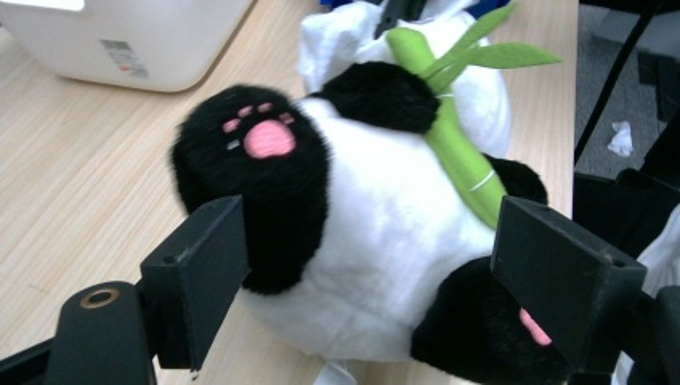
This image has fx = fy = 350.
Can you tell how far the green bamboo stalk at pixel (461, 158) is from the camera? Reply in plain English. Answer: Somewhere near 14 centimetres.
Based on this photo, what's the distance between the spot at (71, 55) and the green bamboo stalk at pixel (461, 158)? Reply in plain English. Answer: approx 33 centimetres
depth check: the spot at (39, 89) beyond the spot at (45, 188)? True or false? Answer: True
